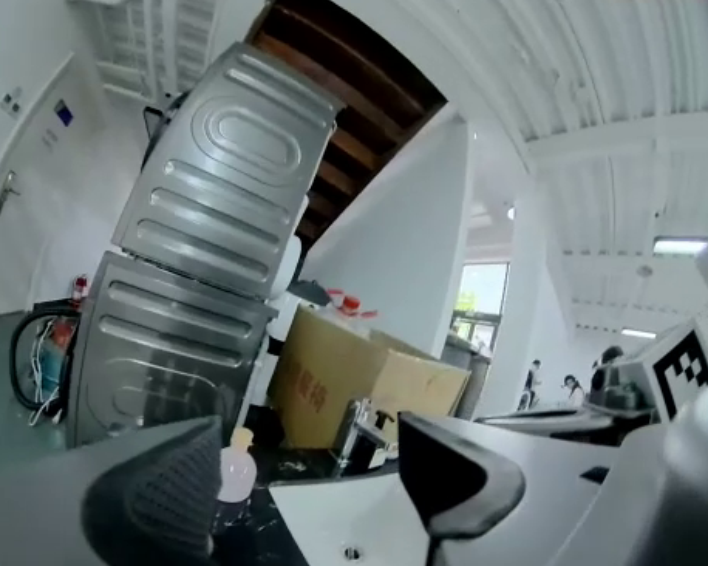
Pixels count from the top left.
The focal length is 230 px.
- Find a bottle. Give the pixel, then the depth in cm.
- (237, 469), 25 cm
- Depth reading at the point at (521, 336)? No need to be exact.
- Approx. 150 cm.
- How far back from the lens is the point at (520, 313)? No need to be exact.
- Approx. 157 cm.
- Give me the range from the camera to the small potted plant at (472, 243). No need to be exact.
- No small potted plant in view, so I can't say.
